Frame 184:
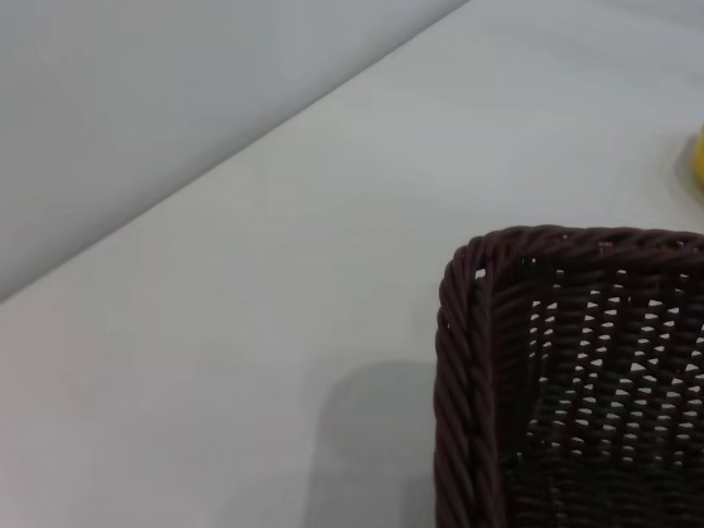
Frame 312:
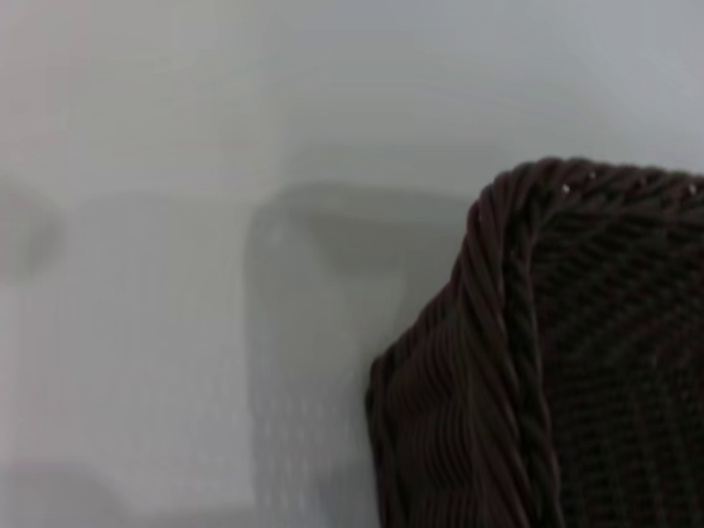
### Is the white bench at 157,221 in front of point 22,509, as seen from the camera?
no

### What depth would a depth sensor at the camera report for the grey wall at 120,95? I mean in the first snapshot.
41.5 centimeters

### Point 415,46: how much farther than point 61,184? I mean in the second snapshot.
10.6 centimeters

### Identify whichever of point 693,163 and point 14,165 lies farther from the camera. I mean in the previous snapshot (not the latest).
point 693,163

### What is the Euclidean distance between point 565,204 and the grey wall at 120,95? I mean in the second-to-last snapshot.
27.9 centimeters

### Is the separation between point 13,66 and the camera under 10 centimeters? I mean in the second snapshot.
no

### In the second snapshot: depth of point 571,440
30.8 centimeters

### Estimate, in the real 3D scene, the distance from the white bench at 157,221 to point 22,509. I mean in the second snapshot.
10.8 centimeters

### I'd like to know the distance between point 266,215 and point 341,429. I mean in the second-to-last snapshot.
15.6 centimeters

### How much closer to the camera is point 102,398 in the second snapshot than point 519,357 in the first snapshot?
9.9 centimeters

